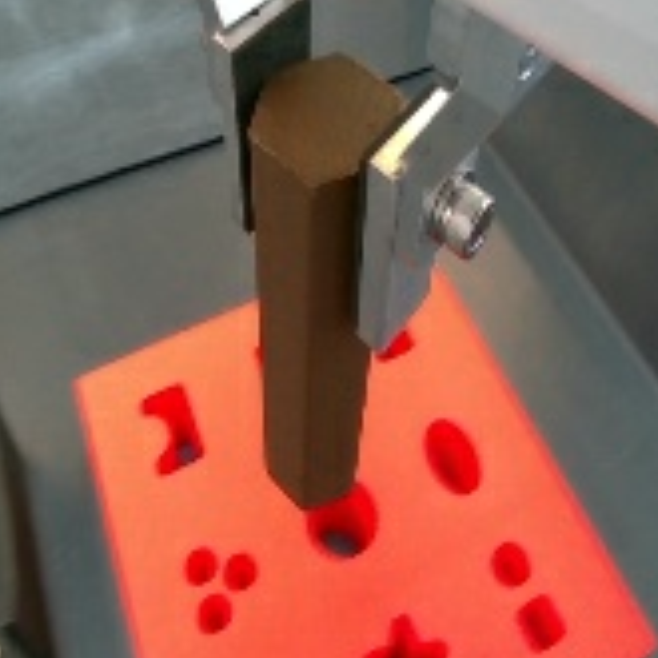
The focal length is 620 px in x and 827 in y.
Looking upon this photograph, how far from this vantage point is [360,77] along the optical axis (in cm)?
13.3

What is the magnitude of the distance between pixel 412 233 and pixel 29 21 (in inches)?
18.02

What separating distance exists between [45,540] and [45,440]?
0.053 meters

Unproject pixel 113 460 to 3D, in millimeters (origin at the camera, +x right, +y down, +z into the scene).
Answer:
(-116, 53, 325)

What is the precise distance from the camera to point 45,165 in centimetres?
47.9

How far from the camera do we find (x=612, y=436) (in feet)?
1.357

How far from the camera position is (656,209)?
42.5cm

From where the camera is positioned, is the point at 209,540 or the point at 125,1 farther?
the point at 125,1

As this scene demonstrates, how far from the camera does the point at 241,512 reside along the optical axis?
316 mm

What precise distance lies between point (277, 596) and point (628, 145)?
327mm

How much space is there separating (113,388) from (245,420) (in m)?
0.077

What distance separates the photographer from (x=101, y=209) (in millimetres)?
483

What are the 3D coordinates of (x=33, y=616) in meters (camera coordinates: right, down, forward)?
(-0.147, 0.108, 0.296)

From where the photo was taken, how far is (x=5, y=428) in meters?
0.347

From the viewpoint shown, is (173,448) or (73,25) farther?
(73,25)

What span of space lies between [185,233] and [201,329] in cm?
12.4

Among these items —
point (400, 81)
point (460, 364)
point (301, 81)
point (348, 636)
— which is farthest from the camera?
point (400, 81)

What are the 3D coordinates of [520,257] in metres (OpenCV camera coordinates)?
(0.145, -0.040, 0.486)

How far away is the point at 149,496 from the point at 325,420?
18.4cm

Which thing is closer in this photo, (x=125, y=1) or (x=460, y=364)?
(x=460, y=364)

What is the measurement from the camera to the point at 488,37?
0.101m

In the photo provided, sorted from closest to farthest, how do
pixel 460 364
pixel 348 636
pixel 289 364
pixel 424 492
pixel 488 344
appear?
pixel 289 364 → pixel 348 636 → pixel 424 492 → pixel 460 364 → pixel 488 344

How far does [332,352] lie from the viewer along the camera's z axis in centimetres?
14.9
